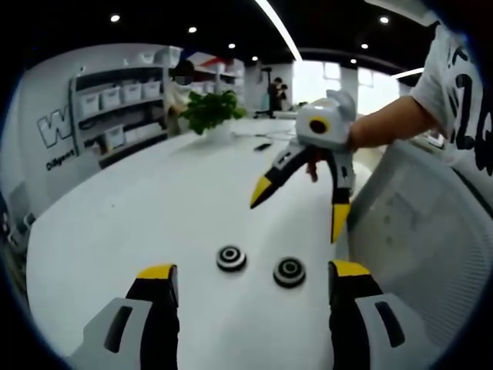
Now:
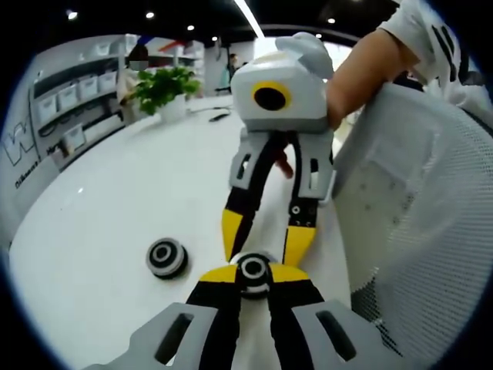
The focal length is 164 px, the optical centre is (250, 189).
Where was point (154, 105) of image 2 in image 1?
[203, 126]
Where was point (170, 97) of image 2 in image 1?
[219, 121]
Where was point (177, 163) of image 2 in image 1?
[231, 188]
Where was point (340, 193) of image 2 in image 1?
[356, 225]
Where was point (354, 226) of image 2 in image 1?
[361, 251]
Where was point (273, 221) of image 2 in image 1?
[304, 241]
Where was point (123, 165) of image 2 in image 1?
[178, 179]
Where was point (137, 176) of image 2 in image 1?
[195, 192]
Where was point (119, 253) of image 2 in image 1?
[186, 252]
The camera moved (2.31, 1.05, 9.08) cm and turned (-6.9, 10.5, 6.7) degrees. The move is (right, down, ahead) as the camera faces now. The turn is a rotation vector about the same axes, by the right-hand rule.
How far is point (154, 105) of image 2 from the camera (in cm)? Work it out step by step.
Match in image 1: (203, 126)
Lens distortion: too large to triangulate
Depth ≈ 58.0 cm
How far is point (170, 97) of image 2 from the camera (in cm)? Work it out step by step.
Match in image 1: (219, 121)
Lens distortion: too large to triangulate
Depth ≈ 58.1 cm
